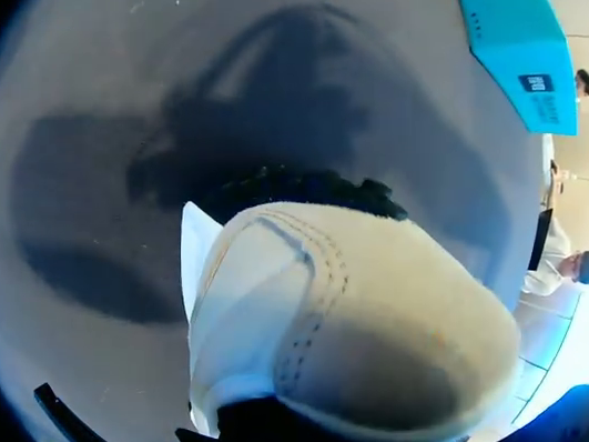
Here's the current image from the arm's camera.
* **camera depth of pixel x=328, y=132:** 0.12 m
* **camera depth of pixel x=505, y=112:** 0.22 m
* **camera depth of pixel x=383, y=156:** 0.14 m
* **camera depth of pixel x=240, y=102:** 0.10 m
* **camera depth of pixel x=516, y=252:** 0.35 m
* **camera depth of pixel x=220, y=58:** 0.09 m
